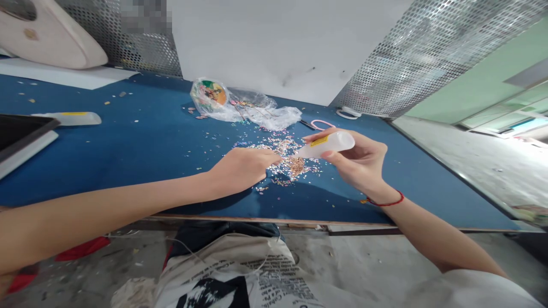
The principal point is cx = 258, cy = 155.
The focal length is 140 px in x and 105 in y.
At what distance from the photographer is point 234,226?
402 millimetres

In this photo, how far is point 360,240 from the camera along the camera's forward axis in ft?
3.50

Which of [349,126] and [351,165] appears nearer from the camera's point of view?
[351,165]

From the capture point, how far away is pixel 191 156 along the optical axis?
259mm

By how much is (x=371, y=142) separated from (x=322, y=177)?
0.14m

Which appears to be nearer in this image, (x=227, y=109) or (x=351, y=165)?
(x=351, y=165)

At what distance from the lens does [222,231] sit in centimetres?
37.1

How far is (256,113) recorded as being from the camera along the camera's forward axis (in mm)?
424

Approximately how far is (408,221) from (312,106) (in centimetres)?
55.8

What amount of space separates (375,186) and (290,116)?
0.29 metres

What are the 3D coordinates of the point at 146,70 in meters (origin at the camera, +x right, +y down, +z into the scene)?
(-0.416, -0.416, 0.504)

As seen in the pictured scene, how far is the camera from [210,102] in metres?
0.35

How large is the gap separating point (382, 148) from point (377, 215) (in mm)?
184

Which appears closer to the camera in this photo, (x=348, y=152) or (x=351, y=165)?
(x=351, y=165)

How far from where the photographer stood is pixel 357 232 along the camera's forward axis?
1096 millimetres

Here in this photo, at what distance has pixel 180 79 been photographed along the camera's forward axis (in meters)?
0.53

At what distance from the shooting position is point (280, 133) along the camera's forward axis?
0.37m

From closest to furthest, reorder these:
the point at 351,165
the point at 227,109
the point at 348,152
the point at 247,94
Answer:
the point at 351,165 < the point at 348,152 < the point at 227,109 < the point at 247,94

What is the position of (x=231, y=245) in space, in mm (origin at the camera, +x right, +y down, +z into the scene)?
(-66, 286, 329)

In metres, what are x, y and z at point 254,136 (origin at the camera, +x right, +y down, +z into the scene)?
(-0.010, -0.063, 0.341)

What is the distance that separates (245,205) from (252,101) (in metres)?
0.45

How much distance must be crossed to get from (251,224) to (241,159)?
1.187 feet

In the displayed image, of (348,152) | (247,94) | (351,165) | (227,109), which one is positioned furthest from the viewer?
(247,94)
